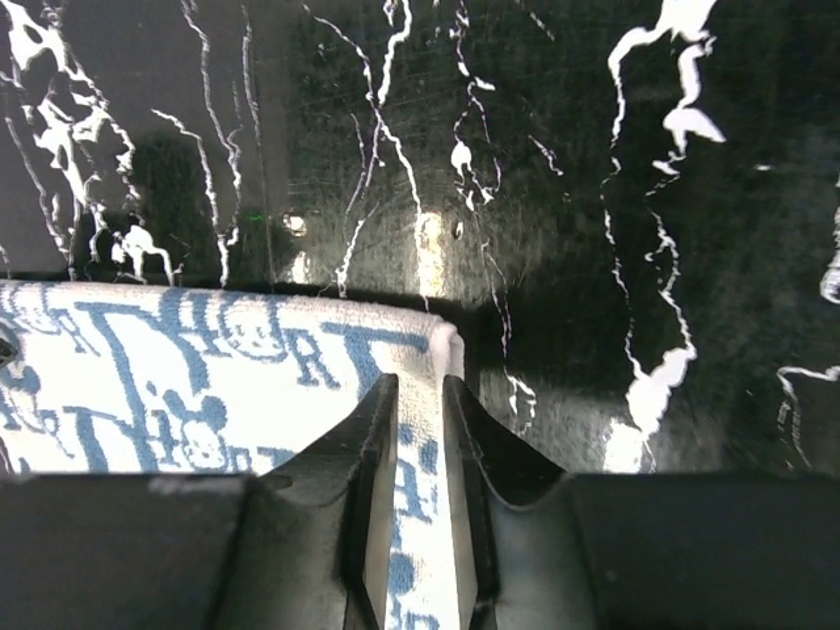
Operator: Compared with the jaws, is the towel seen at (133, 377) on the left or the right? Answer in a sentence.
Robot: The side of the gripper that the towel seen at (133, 377) is on is the left.
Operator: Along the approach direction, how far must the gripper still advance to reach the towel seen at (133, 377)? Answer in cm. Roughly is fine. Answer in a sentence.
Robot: Along where the gripper points, the separation between its tips and the towel seen at (133, 377) is 4 cm.
